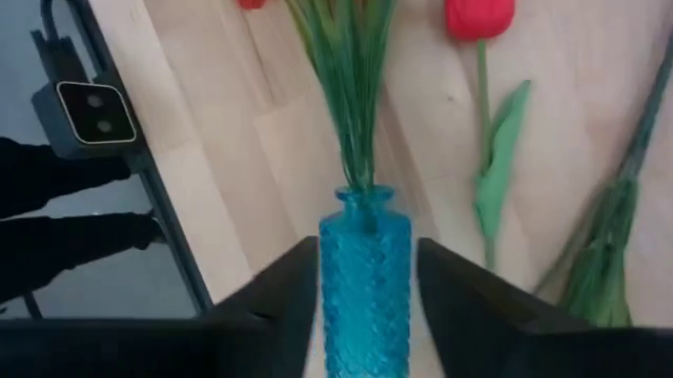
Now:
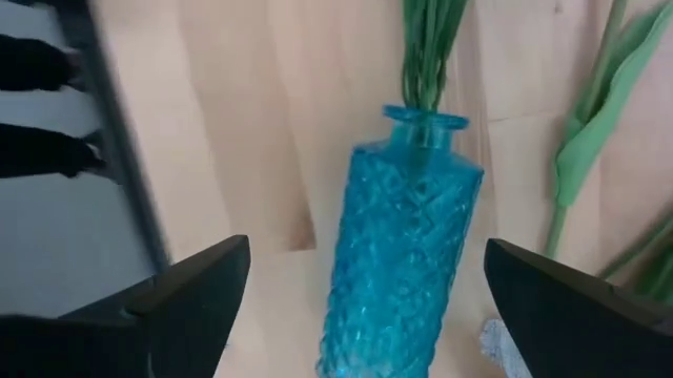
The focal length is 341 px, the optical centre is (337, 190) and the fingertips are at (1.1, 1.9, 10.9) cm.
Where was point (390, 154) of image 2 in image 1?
[345, 220]
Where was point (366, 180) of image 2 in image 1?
[332, 235]
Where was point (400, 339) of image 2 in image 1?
[380, 342]
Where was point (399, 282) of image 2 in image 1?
[370, 300]
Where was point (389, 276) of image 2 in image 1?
[363, 297]
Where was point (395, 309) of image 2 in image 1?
[373, 319]
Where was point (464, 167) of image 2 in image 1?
[399, 218]
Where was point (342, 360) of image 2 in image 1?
[344, 369]
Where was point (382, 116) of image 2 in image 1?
[335, 198]
